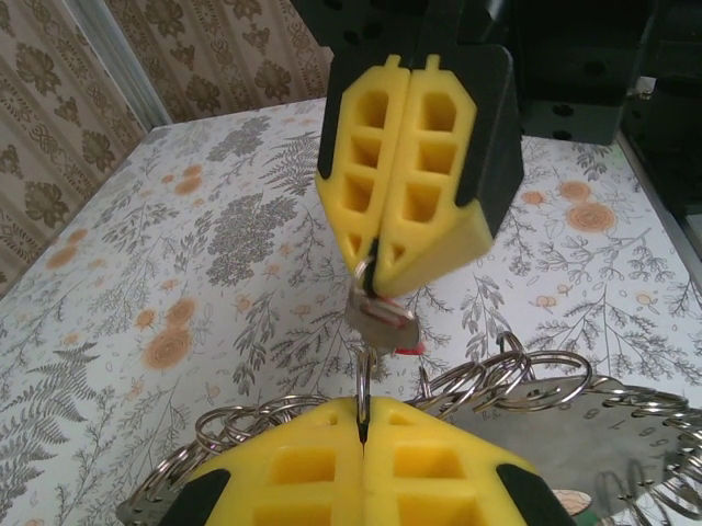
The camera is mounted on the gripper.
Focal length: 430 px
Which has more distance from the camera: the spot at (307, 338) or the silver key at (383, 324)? Probably the spot at (307, 338).
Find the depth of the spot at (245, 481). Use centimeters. About 6.1 centimeters.
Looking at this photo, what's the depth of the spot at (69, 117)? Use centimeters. Its depth is about 66.0 centimeters.
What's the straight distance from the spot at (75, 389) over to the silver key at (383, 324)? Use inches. About 14.7 inches, straight-line.
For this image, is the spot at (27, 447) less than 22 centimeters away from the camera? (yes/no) no
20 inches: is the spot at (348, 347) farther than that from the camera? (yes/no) no
